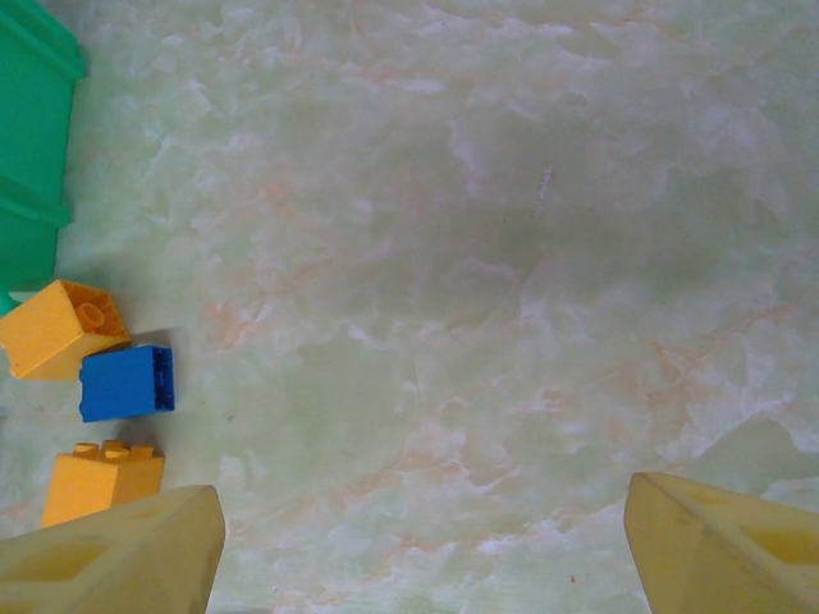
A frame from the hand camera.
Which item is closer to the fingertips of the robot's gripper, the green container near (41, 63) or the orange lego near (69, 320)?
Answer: the orange lego
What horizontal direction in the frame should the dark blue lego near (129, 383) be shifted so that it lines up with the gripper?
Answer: right
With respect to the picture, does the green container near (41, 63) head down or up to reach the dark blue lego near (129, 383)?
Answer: down
